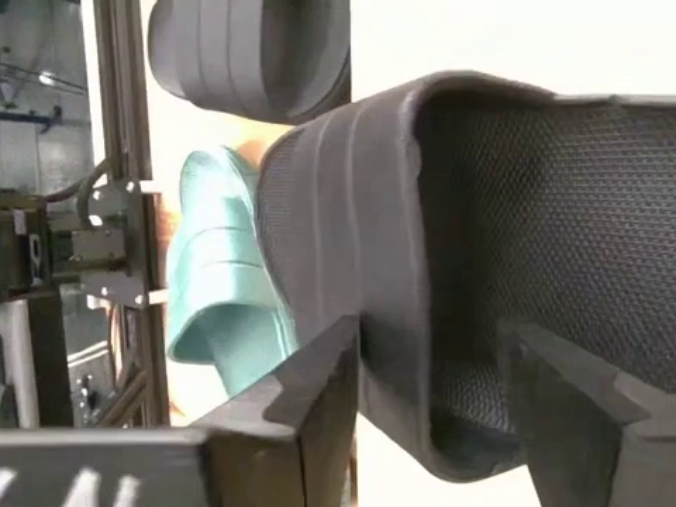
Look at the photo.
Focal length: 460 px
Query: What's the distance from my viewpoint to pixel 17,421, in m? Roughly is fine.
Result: 0.79 m
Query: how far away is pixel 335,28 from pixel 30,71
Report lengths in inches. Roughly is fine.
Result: 159 in
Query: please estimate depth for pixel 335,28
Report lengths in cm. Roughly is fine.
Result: 24 cm
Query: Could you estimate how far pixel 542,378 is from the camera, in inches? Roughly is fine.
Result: 3 in
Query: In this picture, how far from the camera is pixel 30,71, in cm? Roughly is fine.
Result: 347 cm
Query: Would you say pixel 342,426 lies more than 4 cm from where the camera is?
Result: yes
